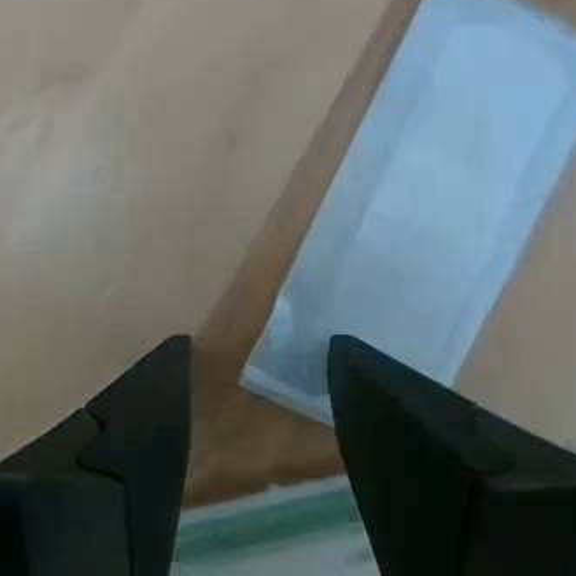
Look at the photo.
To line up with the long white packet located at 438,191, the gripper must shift right.
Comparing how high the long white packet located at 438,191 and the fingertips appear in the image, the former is higher.
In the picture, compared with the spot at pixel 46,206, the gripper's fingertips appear lower.
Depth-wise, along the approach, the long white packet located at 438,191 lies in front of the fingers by 0.7 inches.
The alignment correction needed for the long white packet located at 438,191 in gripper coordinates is 1.4 inches right and 1.2 inches up.
